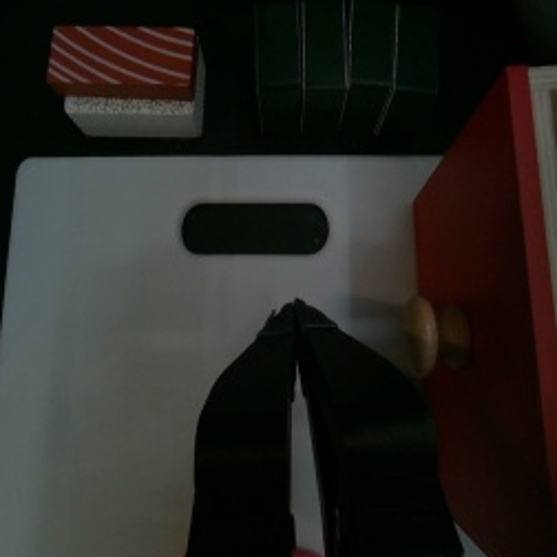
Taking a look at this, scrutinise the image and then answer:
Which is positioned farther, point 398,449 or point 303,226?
point 303,226

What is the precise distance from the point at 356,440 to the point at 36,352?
16.7 cm

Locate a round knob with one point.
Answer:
(429, 330)

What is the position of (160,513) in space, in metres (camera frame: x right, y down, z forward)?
(-0.055, 0.081, 0.158)

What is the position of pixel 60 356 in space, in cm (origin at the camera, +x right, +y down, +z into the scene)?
(-10.7, 2.9, 16.8)

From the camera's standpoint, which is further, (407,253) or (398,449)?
(407,253)

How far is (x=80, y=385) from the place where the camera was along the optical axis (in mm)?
166

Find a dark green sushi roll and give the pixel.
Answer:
(341, 47)

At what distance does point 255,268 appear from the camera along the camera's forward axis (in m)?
0.172

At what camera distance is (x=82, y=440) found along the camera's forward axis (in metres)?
0.162

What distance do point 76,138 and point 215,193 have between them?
8.0 centimetres

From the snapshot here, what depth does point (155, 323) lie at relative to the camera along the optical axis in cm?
16.9

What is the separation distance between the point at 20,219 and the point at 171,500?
0.430ft

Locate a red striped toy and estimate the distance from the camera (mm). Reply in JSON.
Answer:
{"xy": [122, 60], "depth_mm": 161}

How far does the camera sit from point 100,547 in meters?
0.156

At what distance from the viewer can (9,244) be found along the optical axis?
0.175 metres

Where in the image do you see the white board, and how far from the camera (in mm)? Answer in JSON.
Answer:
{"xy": [127, 330], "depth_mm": 169}

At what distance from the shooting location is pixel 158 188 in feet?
0.581

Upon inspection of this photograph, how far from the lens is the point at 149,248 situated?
0.174 meters

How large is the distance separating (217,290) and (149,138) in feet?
0.237
